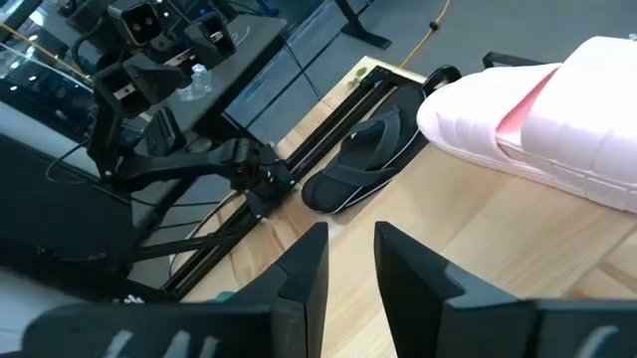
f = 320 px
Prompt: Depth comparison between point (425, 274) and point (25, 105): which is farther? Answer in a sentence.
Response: Between point (425, 274) and point (25, 105), the greater distance from the camera belongs to point (25, 105).

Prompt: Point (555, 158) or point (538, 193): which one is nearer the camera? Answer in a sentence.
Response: Between point (555, 158) and point (538, 193), the one that comes first in depth is point (555, 158).

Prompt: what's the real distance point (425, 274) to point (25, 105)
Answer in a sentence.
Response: The straight-line distance between point (425, 274) and point (25, 105) is 163.9 inches.

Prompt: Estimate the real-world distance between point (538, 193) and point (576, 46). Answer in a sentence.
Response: From point (538, 193) to point (576, 46) it is 65.5 inches.

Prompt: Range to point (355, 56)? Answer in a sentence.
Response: In camera coordinates, point (355, 56) has a depth of 103.0 inches.

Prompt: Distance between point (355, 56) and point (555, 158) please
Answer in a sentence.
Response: In the real scene, point (355, 56) and point (555, 158) are separated by 101.8 inches, point to point.

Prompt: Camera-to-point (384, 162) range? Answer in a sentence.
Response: Measured from the camera, point (384, 162) is 21.9 inches away.

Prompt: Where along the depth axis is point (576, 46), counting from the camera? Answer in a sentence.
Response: The distance between the lens and point (576, 46) is 58.2 inches.

